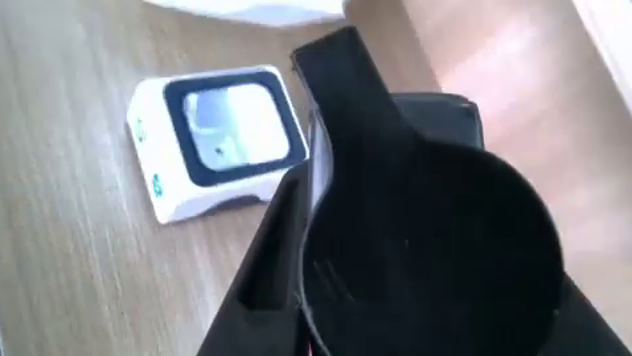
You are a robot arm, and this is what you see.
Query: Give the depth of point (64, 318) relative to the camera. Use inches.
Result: 11.4 inches
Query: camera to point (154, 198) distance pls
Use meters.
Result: 0.330 meters
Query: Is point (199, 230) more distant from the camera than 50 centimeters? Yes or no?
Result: No
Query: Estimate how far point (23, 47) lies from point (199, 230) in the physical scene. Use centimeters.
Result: 19.1 centimeters
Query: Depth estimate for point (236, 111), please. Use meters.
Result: 0.335 meters
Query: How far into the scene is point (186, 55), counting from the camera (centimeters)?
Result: 40.9 centimeters
